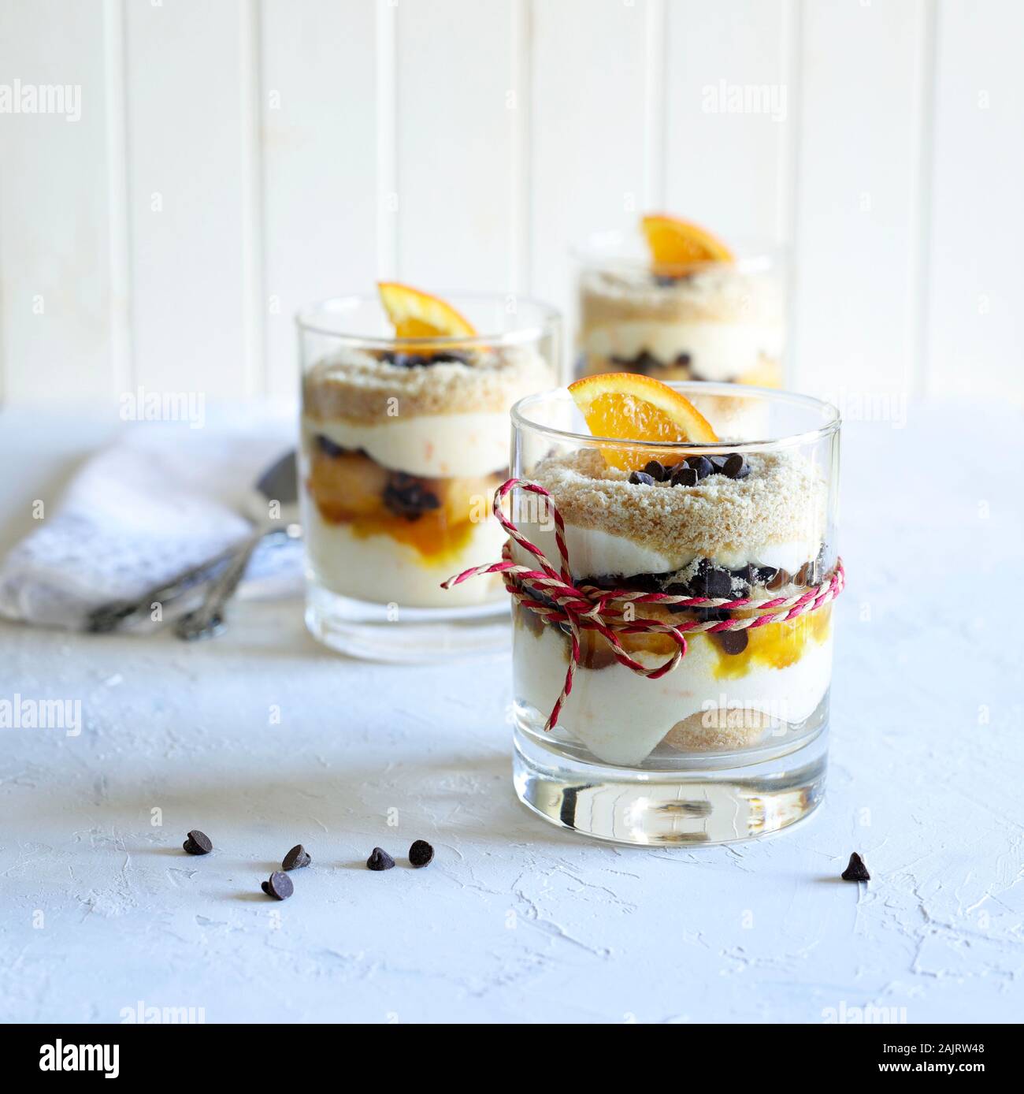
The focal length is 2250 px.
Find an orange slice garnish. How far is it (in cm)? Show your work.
Position in the image: (637, 414)
Edges: (573, 398), (717, 437)
Apparent span = √((717 − 573)² + (437 − 398)²) = 149 px
Physical span ≈ 3.7 cm
Distance from the camera = focal length × physical span / apparent span = 2250 × 3.7 / 149 = 55.9 cm
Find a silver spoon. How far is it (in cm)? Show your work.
Position in the image: (205, 570)
Edges: (96, 634), (295, 482)
Apparent span = √((295 − 96)² + (634 − 482)²) = 250 px
Physical span ≈ 8.2 cm
Distance from the camera = focal length × physical span / apparent span = 2250 × 8.2 / 250 = 73.8 cm
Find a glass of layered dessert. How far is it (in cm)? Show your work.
Position in the image: (673, 606)
Edges: (670, 842), (677, 383)
Apparent span = √((677 − 670)² + (842 − 383)²) = 459 px
Physical span ≈ 11.1 cm
Distance from the camera = focal length × physical span / apparent span = 2250 × 11.1 / 459 = 54.4 cm
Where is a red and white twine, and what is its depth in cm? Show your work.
Position in the image: (622, 600)
Edges: (448, 580), (829, 603)
Apparent span = √((829 − 448)² + (603 − 580)²) = 382 px
Physical span ≈ 9.1 cm
Distance from the camera = focal length × physical span / apparent span = 2250 × 9.1 / 382 = 53.6 cm
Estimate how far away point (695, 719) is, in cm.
54.0
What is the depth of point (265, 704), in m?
0.653
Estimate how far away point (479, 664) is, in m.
0.688
